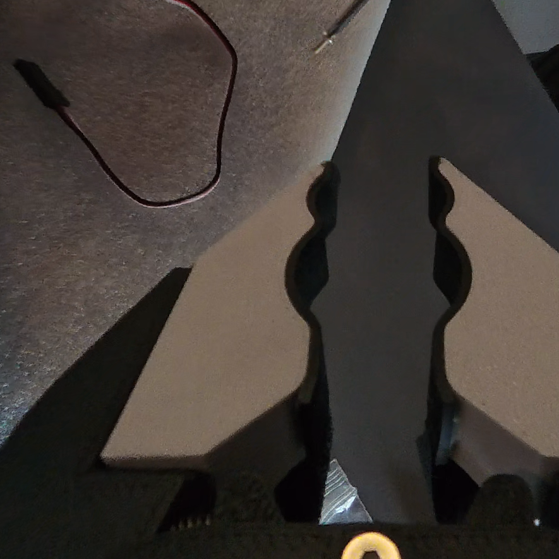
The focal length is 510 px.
Between the dark table @ x=436, y=78 and the spot at pixel x=163, y=65, the one that comes first in depth is the spot at pixel x=163, y=65.
The spot at pixel x=127, y=162 sits 157 millimeters from the camera.
The camera is separated from the spot at pixel x=332, y=288 by 171 millimeters.
The spot at pixel x=473, y=303 sits 82 millimeters from the camera.
Between the spot at pixel x=81, y=131 and the spot at pixel x=551, y=335, the lens is nearest to the spot at pixel x=551, y=335.
Straight-line distance, the spot at pixel x=163, y=65 to the dark table @ x=436, y=78: 101 millimeters.
From the lens, the spot at pixel x=121, y=66 is about 158 millimeters away.
